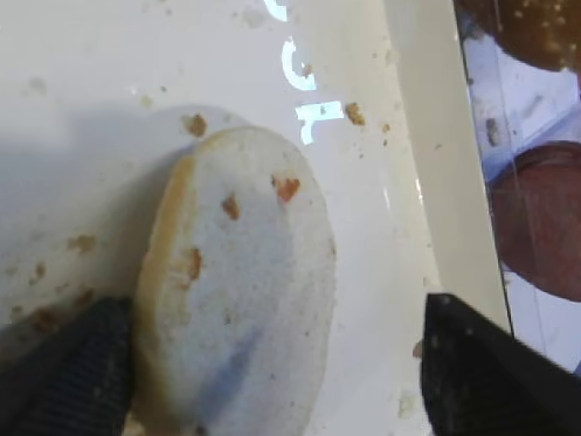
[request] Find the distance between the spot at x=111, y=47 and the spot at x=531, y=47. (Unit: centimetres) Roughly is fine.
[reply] 16
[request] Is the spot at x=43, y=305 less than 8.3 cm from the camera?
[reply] No.
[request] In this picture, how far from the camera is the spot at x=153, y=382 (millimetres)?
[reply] 116
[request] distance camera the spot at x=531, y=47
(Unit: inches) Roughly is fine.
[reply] 9
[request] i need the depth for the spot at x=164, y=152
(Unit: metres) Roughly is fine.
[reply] 0.15
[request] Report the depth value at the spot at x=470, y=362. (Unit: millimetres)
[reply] 92
